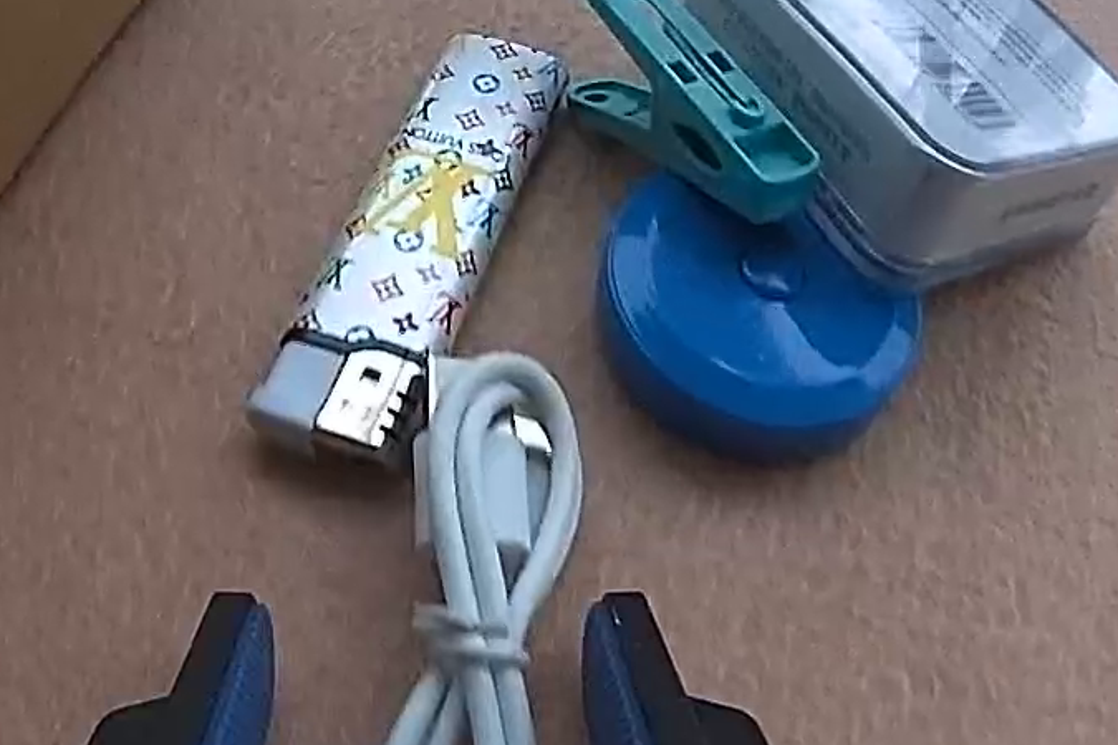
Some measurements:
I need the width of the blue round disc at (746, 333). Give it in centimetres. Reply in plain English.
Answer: I'd estimate 4.6 cm.
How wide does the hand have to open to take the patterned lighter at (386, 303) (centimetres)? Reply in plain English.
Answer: The patterned lighter at (386, 303): about 2.1 cm.
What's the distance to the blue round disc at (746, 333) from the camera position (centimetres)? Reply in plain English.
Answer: Somewhere near 13.8 cm.
